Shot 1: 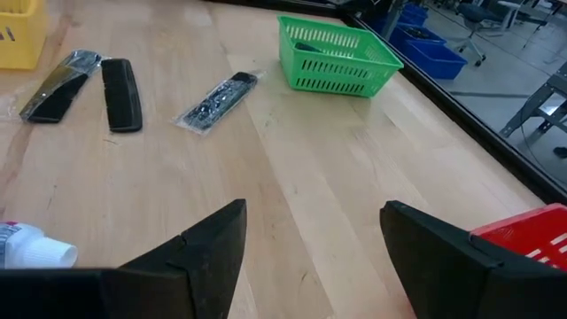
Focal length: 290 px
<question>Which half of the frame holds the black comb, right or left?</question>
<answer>Left</answer>
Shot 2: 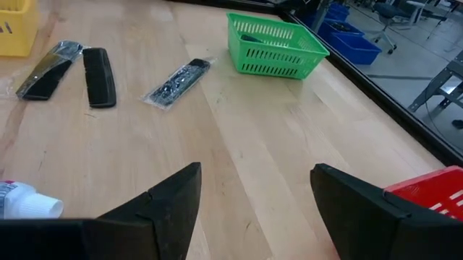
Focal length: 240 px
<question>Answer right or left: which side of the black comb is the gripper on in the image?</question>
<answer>Right</answer>
